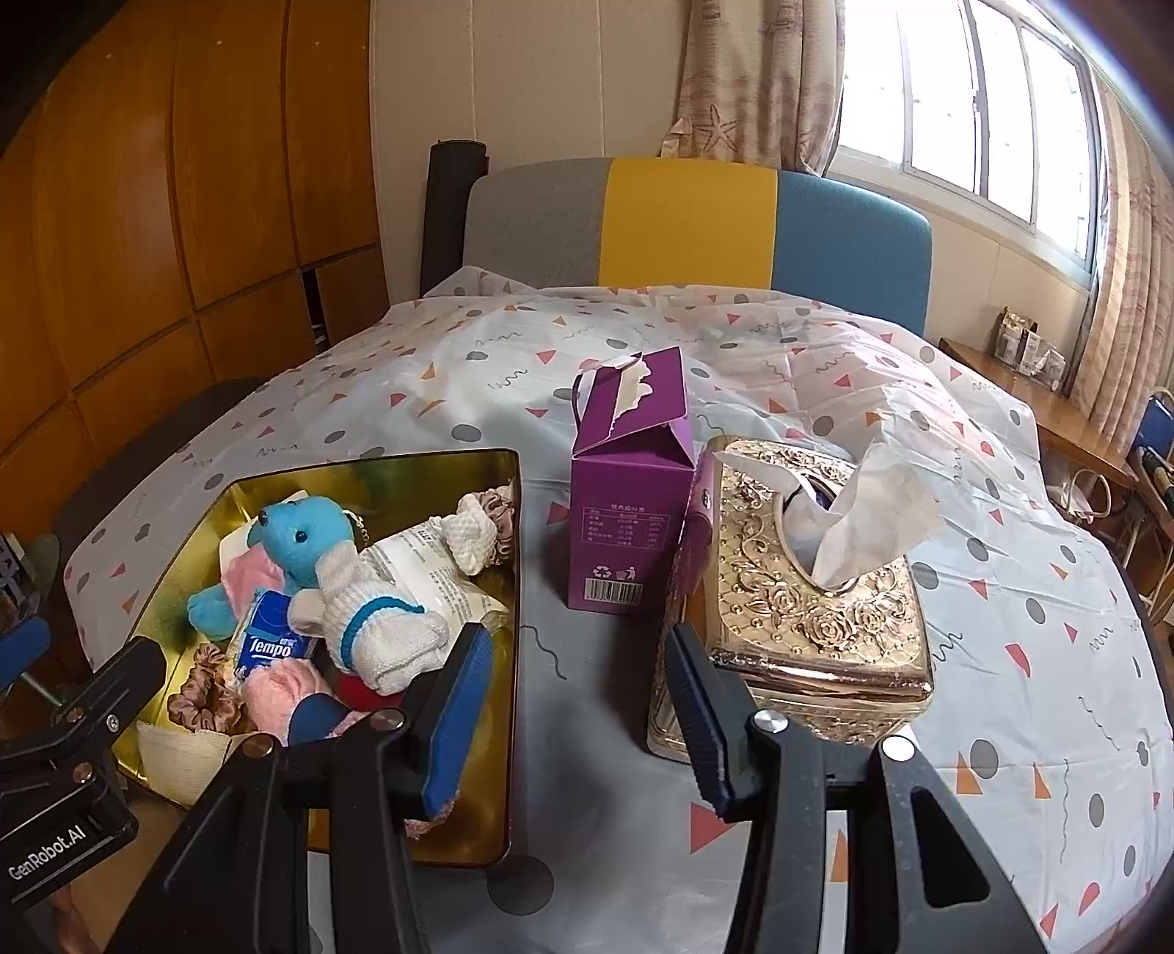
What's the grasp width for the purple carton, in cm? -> 5.9
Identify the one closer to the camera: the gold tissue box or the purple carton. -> gold tissue box
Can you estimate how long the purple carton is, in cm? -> 15.5
